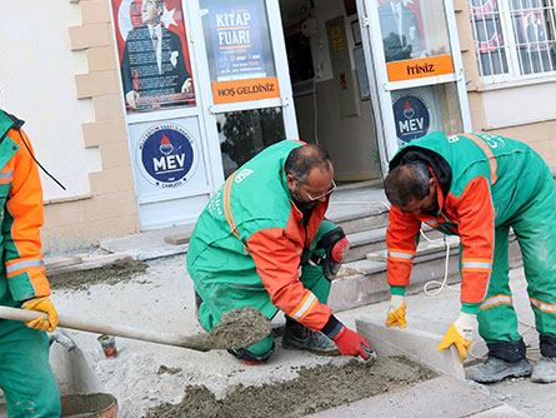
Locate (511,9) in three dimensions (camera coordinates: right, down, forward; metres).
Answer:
(2.86, -2.46, 8.58)

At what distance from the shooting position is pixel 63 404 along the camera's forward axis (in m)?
3.15

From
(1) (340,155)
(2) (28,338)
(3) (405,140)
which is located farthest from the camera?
(1) (340,155)

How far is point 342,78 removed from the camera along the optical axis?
1007 centimetres

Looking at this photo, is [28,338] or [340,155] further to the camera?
[340,155]

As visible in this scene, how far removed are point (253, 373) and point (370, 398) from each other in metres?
0.65

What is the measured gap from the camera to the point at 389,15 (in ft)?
24.8

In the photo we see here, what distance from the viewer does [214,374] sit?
10.9ft

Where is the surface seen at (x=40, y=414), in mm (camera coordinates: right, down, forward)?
(-950, 824, 2624)

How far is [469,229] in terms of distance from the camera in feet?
9.84

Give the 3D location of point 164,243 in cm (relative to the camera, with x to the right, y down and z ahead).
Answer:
(-102, 31, 596)

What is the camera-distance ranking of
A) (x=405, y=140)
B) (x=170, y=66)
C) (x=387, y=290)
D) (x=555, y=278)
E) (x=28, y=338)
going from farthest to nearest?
(x=405, y=140), (x=170, y=66), (x=387, y=290), (x=555, y=278), (x=28, y=338)

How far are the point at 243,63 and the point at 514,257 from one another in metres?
3.27

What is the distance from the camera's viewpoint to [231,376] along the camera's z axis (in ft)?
10.8

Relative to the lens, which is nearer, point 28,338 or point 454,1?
point 28,338

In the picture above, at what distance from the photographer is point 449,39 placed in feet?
25.2

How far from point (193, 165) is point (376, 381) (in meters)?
4.12

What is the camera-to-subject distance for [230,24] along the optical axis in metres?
6.97

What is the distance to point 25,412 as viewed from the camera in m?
2.63

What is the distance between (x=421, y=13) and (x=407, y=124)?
4.07 ft

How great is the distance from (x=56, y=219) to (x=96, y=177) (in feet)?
1.79

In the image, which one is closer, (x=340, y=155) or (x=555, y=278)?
(x=555, y=278)

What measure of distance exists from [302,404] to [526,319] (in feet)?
6.29
